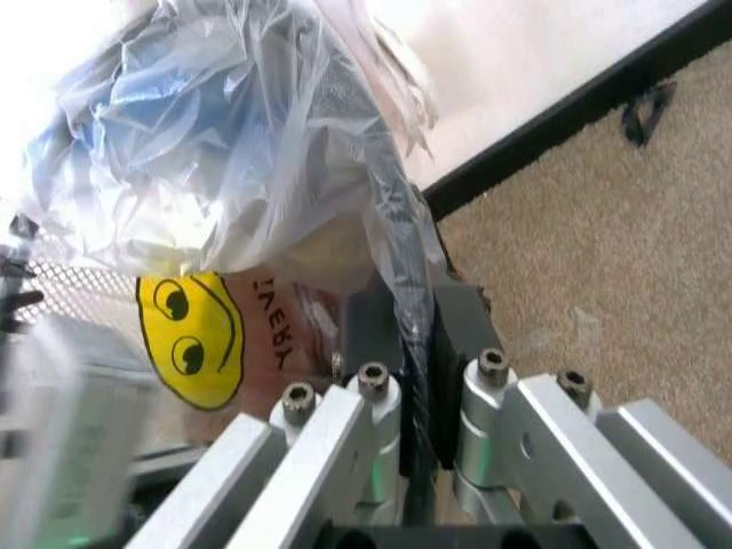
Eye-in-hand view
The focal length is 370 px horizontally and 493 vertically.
Input: Camera-to-spot at pixel (674, 101) range?
Output: about 43.3 centimeters
Input: Estimate how far the spot at pixel (674, 101) lies from the spot at pixel (613, 345) in the physical scene.
Output: about 24.6 centimeters
Input: Does the spot at pixel (469, 152) lie farther from the camera than the spot at pixel (398, 318)?
Output: yes
Input: If I drew a straight line from the spot at pixel (29, 390) to the spot at pixel (480, 150), how long would it be?
Output: about 48.0 centimeters
